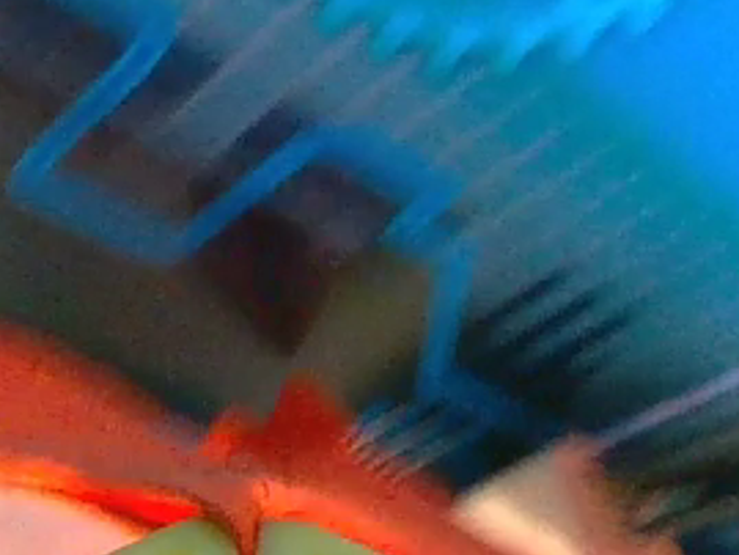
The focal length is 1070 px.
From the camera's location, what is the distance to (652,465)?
2.726 feet

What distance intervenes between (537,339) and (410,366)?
0.095m

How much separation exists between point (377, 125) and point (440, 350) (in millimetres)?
249

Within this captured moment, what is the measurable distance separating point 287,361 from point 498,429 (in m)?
0.225

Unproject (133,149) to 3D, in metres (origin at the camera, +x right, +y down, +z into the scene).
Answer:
(-0.132, -0.071, 0.584)

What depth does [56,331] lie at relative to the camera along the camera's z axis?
2.302ft

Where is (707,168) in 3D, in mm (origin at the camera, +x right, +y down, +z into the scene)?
(207, -69, 690)

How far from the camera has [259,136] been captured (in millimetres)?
594

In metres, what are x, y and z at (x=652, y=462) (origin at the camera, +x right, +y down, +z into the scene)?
(0.205, 0.135, 0.833)

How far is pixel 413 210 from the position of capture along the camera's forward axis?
673 mm

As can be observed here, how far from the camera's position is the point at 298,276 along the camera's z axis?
2.306ft

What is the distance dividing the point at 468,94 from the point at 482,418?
1.214 feet

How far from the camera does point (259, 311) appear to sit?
72.8cm

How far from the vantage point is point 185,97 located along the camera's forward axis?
56.0 cm

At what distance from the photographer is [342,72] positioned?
22.35 inches

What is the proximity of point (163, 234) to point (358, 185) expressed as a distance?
0.400 feet

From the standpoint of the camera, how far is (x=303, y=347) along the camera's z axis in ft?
2.532

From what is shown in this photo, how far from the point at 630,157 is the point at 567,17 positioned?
0.130 meters
